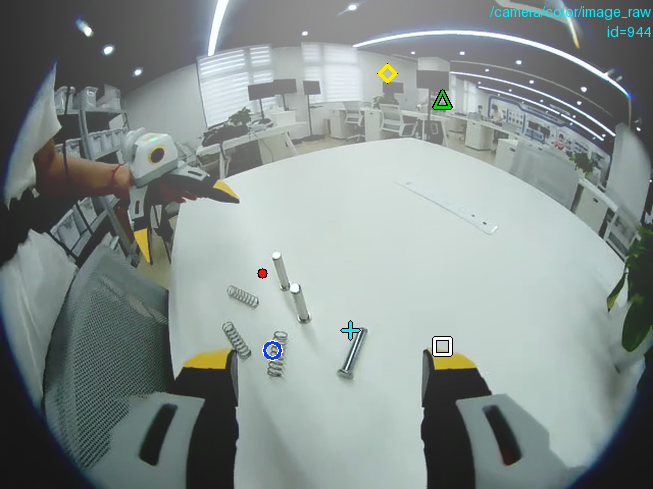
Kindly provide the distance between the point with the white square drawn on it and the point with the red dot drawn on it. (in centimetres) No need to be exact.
27
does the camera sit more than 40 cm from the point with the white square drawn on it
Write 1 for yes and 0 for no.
0
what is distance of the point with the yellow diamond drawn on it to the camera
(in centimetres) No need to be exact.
414
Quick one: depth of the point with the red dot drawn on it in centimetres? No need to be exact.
32
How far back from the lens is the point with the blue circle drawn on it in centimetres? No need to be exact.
22
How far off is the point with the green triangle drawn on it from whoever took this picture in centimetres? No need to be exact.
311
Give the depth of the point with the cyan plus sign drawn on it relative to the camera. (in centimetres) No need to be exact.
24
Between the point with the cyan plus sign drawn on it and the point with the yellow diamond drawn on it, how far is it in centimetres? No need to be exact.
643
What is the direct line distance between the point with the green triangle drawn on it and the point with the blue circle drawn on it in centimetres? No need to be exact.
492
